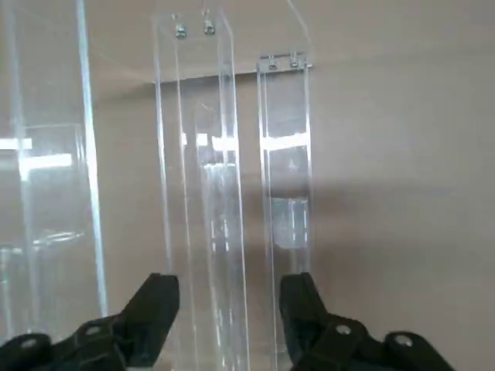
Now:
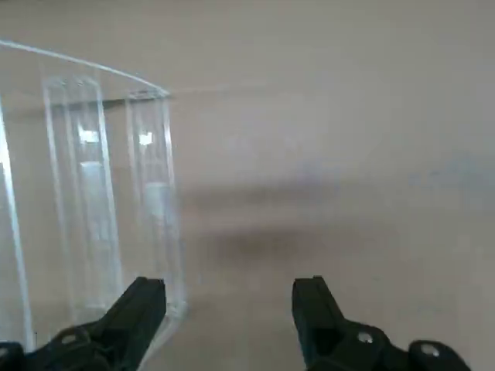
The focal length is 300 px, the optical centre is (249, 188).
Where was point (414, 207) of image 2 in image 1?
out of view
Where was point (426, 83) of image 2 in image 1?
out of view
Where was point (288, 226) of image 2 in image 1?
out of view
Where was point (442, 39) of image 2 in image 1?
out of view
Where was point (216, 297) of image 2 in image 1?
out of view
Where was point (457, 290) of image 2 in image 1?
out of view
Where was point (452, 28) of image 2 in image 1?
out of view
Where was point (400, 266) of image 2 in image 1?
out of view
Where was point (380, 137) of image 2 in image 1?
out of view
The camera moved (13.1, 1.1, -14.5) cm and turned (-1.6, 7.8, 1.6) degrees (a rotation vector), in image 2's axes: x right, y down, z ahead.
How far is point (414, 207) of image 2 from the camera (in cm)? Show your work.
Match in image 1: out of view, so can't triangulate
Estimated depth ≈ 42.2 cm
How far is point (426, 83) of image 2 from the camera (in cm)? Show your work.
Match in image 1: out of view, so can't triangulate
Estimated depth ≈ 40.6 cm
